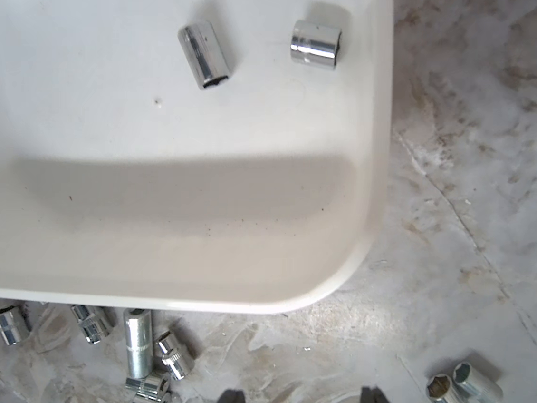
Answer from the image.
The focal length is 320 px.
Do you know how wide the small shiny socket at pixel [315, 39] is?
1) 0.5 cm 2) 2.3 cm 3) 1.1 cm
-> 2) 2.3 cm
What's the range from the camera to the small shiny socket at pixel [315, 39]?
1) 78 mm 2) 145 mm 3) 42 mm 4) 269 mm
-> 2) 145 mm
